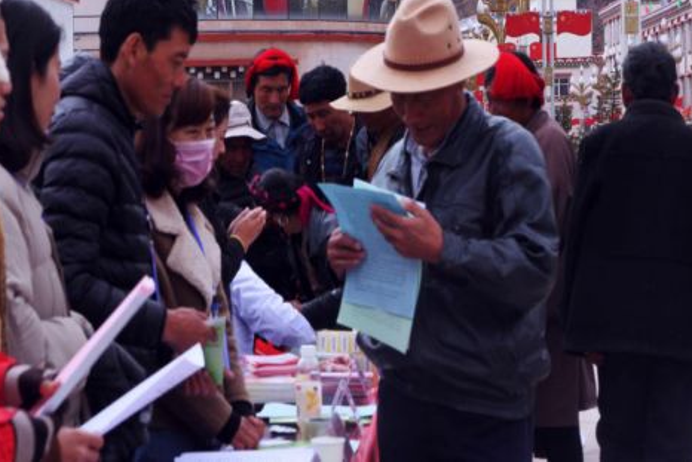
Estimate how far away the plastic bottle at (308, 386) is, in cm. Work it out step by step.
Edges: (308, 345), (308, 439)
Physical size ≈ 33.4 cm
Apparent size = 439 - 345 = 94 px
Focal length ≈ 1290 px
Distance from the camera = focal length × physical size / apparent size = 1290 × 33.4 / 94 = 458.4 cm
